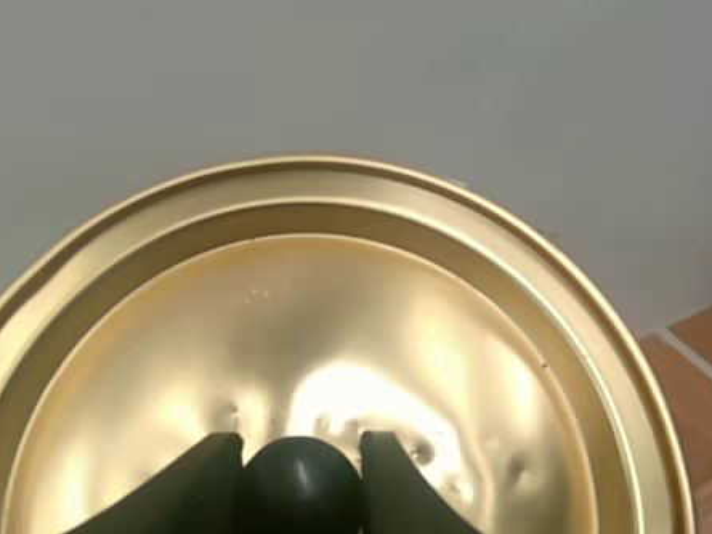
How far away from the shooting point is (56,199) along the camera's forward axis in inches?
10.98

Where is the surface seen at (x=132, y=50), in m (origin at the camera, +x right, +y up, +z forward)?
(-0.090, 0.087, 0.256)

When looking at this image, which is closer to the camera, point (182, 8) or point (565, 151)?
point (182, 8)

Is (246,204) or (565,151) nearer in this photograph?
(246,204)

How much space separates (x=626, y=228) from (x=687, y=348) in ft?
0.579

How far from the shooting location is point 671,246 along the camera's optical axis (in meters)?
0.516

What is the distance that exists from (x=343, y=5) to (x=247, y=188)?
155 mm

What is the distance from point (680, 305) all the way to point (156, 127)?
1.673 feet

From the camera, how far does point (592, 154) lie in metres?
0.408

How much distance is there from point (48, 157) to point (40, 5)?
0.061m

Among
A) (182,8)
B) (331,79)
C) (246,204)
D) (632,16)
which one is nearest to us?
(246,204)

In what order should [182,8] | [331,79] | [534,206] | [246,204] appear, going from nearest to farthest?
1. [246,204]
2. [182,8]
3. [331,79]
4. [534,206]

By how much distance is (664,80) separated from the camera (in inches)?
15.57

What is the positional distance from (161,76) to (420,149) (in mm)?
142

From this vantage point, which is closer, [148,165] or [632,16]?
[148,165]

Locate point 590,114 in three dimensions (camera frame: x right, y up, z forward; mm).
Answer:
(145, 93, 385)

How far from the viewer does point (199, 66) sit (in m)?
0.271

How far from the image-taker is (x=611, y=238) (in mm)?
473

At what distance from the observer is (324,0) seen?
10.87 inches

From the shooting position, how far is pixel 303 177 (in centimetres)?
16.1

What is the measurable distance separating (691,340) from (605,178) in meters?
0.248

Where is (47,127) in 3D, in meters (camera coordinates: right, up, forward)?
(-0.126, 0.057, 0.260)

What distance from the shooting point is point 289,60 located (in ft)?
0.936
